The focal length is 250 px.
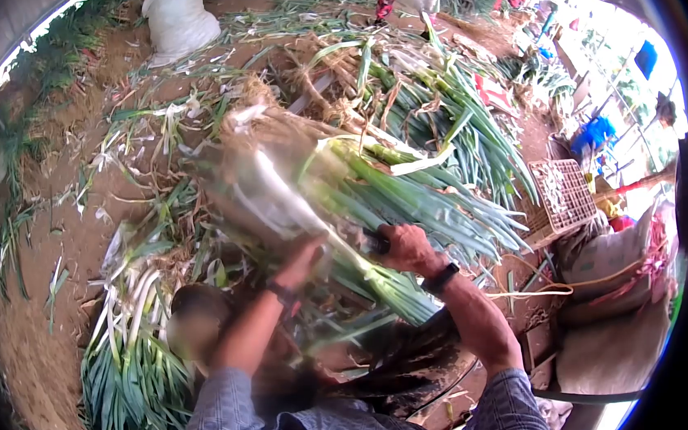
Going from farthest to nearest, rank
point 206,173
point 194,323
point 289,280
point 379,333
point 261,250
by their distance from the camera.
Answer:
point 206,173, point 261,250, point 379,333, point 289,280, point 194,323

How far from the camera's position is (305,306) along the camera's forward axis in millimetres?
828

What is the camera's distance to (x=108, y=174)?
86.4 centimetres

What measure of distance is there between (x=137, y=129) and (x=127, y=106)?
28.1 cm

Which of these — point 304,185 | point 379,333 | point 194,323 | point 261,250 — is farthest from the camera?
point 261,250

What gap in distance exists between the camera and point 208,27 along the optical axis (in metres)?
1.244

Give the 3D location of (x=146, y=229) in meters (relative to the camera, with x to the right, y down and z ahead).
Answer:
(-0.823, 0.078, 0.809)

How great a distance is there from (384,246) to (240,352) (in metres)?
0.320

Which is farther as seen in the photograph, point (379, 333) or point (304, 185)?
point (379, 333)

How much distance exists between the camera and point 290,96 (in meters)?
1.190

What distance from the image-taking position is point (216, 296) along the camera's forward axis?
38.8 cm

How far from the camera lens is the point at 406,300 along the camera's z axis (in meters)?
0.584

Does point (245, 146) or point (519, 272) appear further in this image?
point (519, 272)

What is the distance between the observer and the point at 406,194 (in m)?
0.576

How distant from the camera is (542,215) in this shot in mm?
839

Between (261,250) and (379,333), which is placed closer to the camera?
(379,333)

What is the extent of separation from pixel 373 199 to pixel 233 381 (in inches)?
19.34

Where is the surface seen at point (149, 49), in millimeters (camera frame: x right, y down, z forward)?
(-1425, -1229, 1123)

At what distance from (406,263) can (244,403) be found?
34.7 cm

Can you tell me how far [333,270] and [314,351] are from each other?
41.8 cm

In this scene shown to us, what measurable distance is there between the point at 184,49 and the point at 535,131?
250.8 centimetres

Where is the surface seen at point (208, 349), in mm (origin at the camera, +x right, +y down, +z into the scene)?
(-224, 240, 342)

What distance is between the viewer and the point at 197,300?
37.1cm
